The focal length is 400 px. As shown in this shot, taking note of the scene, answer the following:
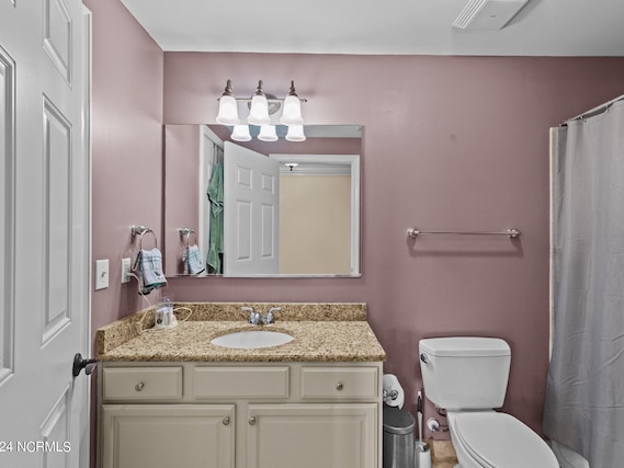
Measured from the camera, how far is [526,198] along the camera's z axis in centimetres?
211

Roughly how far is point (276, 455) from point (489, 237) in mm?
1493

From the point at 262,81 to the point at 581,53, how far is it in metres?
1.71

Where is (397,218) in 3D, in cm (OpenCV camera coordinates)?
(46, -8, 213)

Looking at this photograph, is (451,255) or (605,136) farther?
(451,255)

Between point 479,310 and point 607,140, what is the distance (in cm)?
100

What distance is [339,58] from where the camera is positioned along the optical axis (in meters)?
2.14

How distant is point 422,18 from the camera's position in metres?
1.80

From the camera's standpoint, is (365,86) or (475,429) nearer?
(475,429)

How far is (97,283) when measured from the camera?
1.56 metres

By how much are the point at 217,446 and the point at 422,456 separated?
100 centimetres

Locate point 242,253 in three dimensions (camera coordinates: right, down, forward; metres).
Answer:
(-0.37, 0.11, 2.14)

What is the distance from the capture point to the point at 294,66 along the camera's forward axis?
7.02 ft

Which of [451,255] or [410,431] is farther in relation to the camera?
[451,255]

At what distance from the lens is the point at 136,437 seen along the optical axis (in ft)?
5.11

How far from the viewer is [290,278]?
215 centimetres

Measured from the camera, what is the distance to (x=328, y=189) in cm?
213

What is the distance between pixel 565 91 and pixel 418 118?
0.81 meters

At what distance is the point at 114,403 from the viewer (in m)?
1.57

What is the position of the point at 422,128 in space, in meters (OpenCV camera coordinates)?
(0.60, -0.57, 2.13)

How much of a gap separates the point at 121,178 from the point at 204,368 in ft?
2.89
